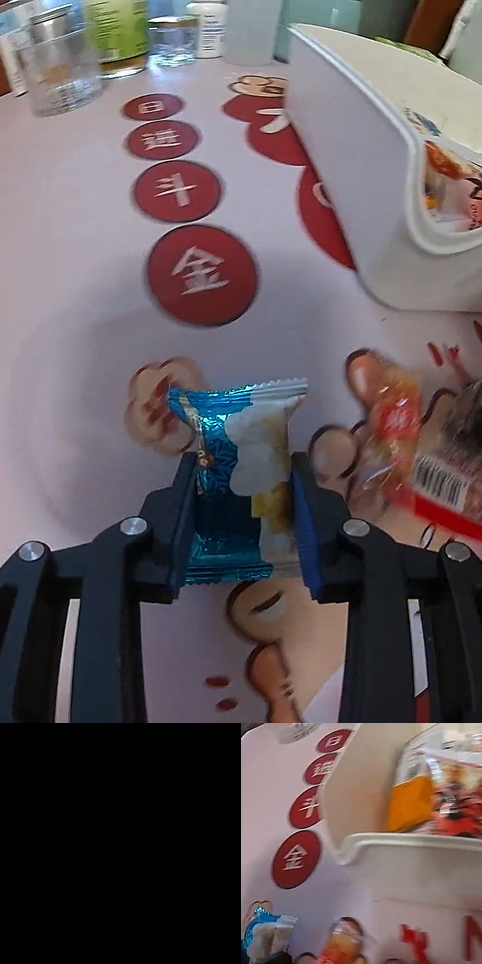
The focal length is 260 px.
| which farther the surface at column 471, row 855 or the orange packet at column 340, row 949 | the orange packet at column 340, row 949 |
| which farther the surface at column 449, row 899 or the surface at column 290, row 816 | the surface at column 290, row 816 |
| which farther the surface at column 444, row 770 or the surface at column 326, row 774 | the surface at column 326, row 774 |
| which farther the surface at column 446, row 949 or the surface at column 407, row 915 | the surface at column 407, row 915 |
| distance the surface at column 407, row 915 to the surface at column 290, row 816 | 17.3 cm |
